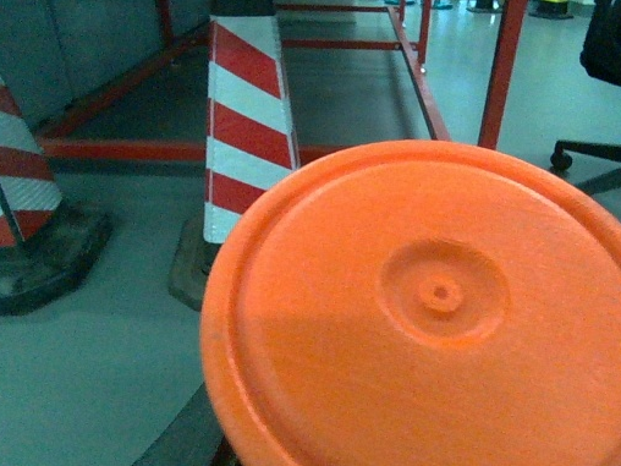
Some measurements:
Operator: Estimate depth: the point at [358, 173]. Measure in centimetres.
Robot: I'd say 6.7 cm.
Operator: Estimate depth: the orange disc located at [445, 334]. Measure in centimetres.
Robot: I'd say 6.5 cm.
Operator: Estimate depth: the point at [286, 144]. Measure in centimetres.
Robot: I'd say 89.9 cm.
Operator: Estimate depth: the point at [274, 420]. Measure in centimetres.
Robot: I'd say 6.4 cm.
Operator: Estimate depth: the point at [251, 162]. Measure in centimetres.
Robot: I'd say 90.3 cm.
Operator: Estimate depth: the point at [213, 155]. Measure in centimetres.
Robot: I'd say 89.6 cm.
